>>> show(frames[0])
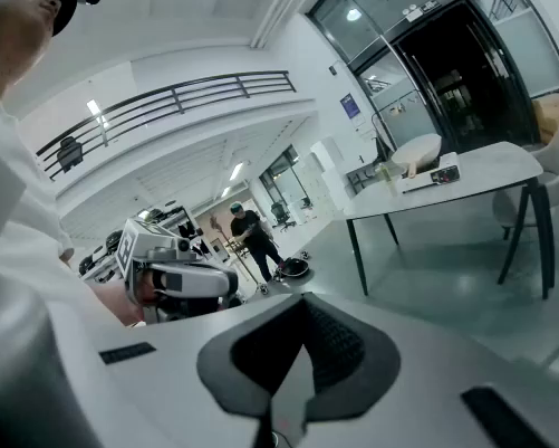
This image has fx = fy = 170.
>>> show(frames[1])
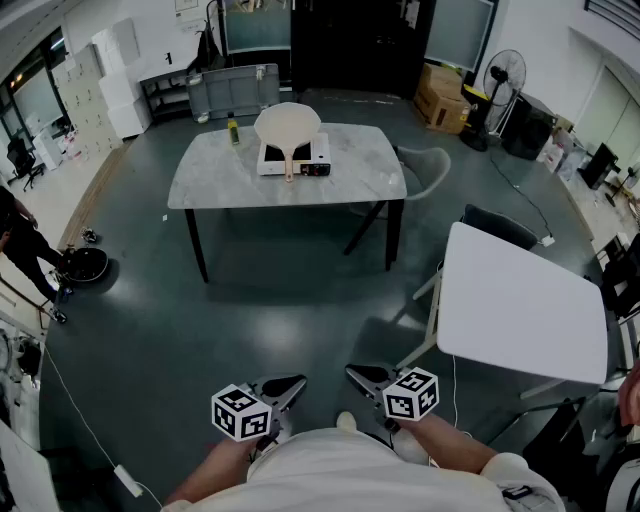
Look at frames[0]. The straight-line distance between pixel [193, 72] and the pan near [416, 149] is 3.85m.
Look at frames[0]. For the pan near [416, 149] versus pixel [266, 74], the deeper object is pixel [266, 74].
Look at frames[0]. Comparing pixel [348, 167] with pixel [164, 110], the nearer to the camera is pixel [164, 110].
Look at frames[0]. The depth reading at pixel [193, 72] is 2.38m.
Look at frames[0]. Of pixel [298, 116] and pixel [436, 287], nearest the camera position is pixel [436, 287].
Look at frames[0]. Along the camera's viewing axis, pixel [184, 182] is 3.96m out.
